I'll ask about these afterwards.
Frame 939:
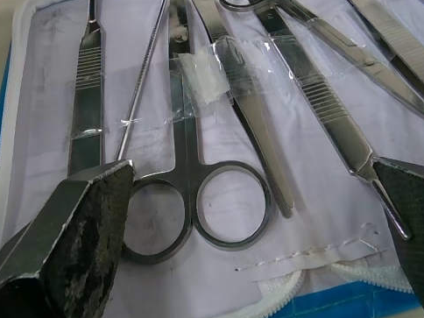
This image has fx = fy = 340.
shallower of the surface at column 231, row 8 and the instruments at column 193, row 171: The instruments at column 193, row 171
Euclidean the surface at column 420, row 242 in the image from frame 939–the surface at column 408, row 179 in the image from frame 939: 15 millimeters
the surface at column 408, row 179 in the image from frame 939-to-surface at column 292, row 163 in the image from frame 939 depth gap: 22 millimeters
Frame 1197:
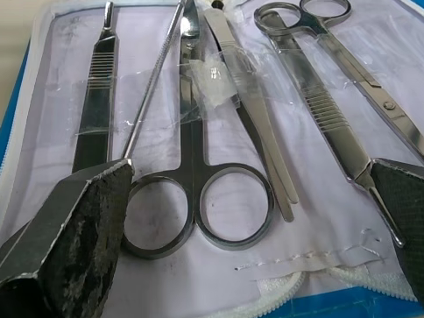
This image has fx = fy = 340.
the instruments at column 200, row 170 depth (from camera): 107 millimeters
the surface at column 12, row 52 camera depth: 155 millimeters
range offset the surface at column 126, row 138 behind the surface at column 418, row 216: 41 millimeters
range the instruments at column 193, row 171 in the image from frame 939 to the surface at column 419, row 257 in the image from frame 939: 63 millimeters
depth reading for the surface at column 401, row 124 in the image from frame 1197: 115 millimeters
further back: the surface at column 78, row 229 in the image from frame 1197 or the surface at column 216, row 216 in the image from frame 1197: The surface at column 216, row 216 in the image from frame 1197
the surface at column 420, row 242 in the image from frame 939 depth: 78 millimeters
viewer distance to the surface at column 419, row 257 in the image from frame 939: 79 millimeters
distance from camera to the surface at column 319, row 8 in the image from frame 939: 147 millimeters
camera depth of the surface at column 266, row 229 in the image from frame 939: 93 millimeters
